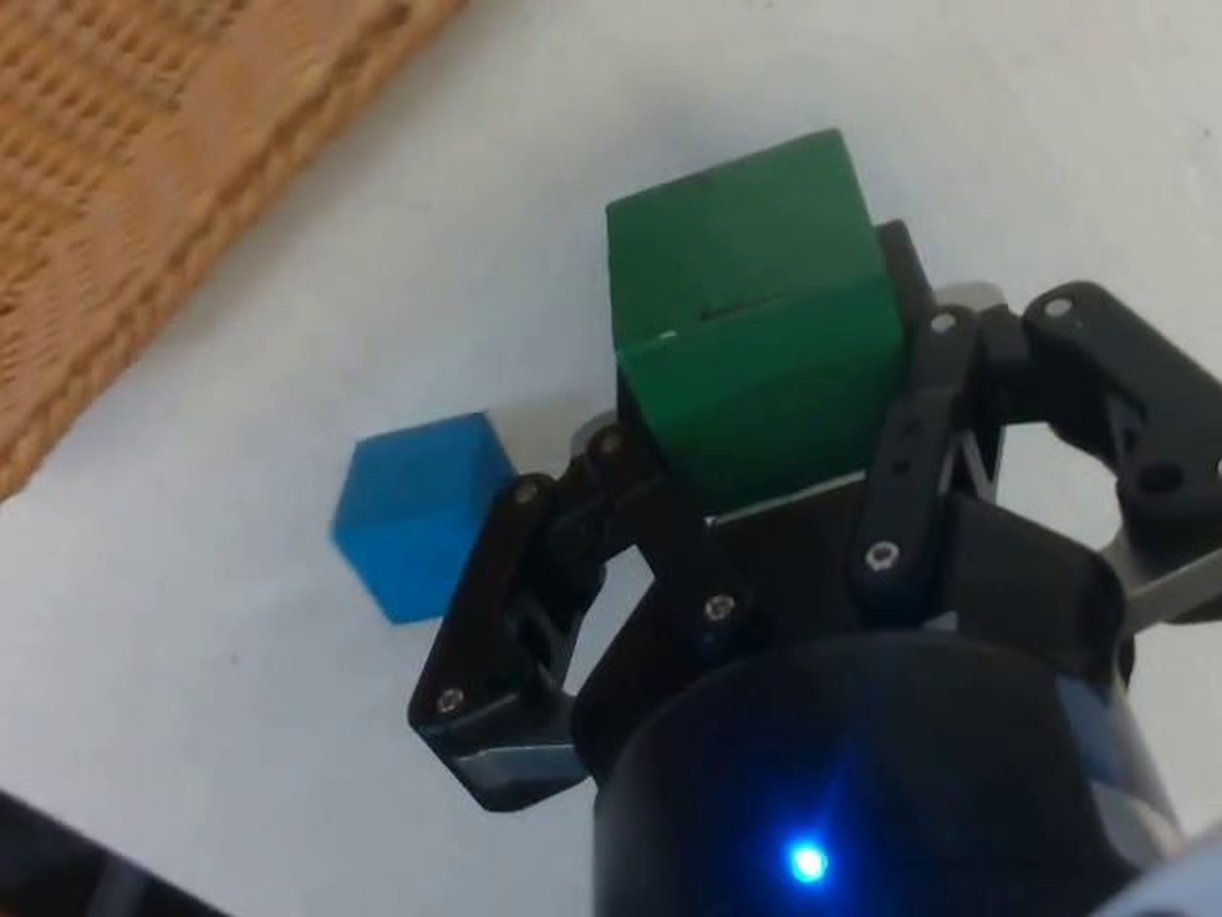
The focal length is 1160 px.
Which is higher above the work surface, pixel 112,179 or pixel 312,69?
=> pixel 312,69
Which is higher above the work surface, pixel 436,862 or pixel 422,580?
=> pixel 422,580
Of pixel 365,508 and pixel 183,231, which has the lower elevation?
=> pixel 365,508
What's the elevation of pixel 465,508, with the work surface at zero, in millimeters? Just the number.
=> 48
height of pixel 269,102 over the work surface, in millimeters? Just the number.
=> 60
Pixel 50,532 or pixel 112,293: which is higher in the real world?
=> pixel 112,293
